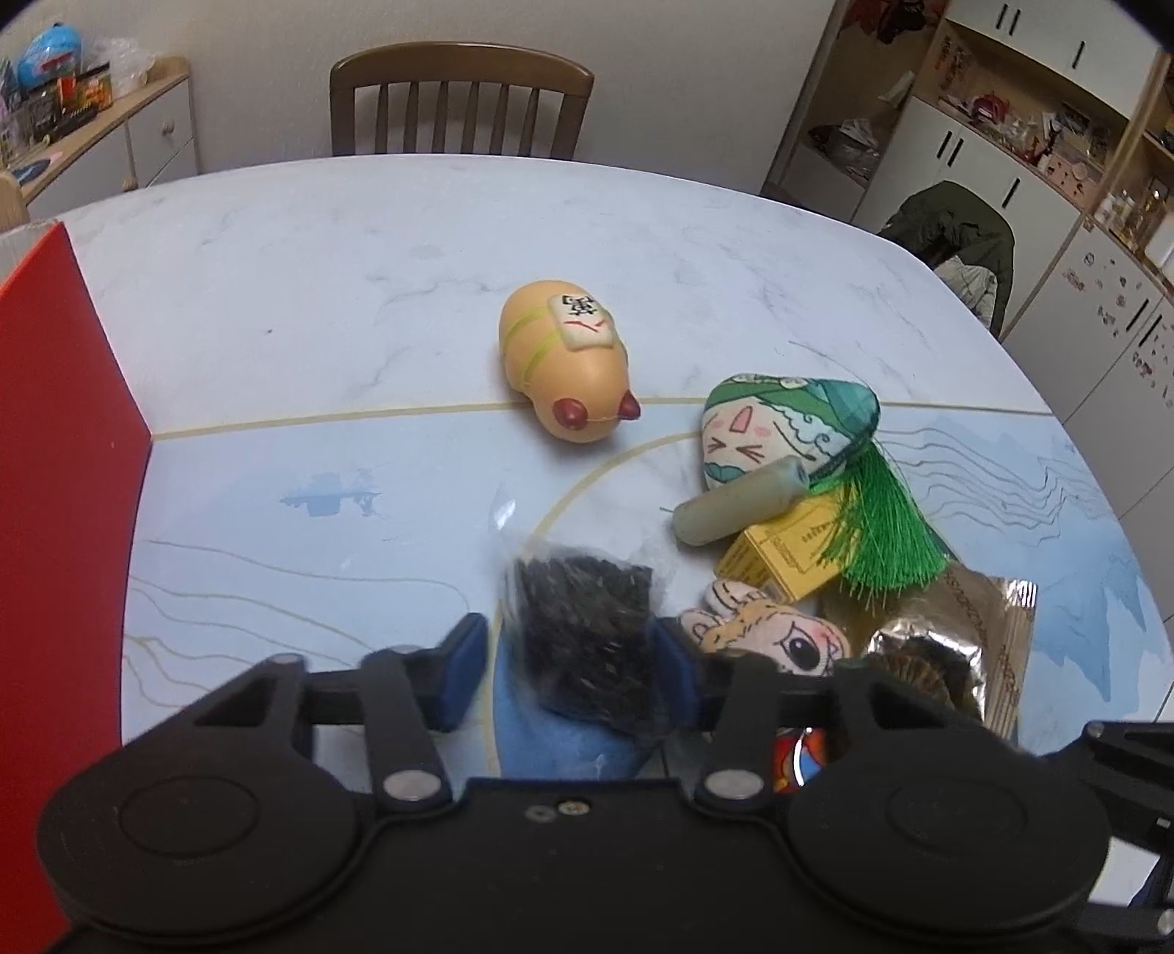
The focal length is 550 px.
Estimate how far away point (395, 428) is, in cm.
20.9
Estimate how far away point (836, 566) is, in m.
0.172
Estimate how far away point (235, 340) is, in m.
0.220
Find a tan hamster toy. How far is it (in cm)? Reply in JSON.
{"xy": [564, 356], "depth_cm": 19.1}
